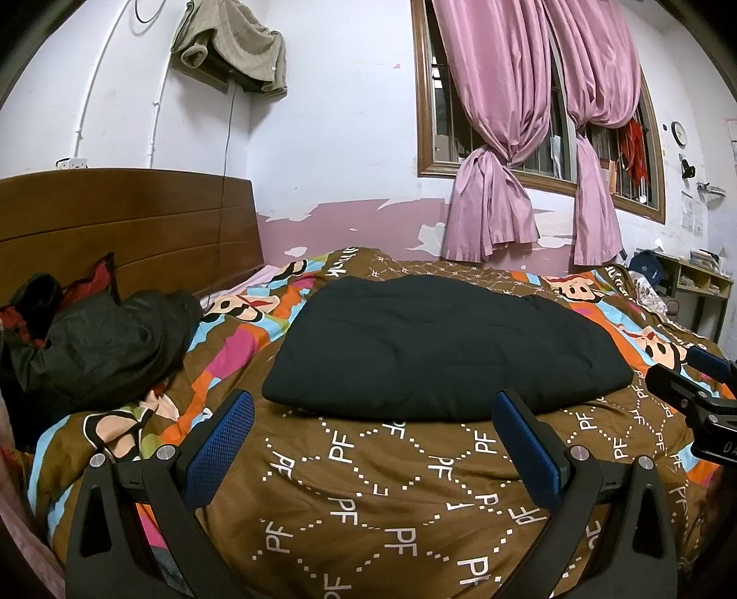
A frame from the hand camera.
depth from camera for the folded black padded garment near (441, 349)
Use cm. approximately 31 centimeters
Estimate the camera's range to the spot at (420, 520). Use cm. approximately 20 centimeters
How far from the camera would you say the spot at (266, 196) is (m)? approximately 1.38 meters
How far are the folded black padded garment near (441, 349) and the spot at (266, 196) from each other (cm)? approximately 142 centimeters
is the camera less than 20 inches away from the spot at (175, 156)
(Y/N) N
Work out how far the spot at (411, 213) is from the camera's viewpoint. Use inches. approximately 52 inches
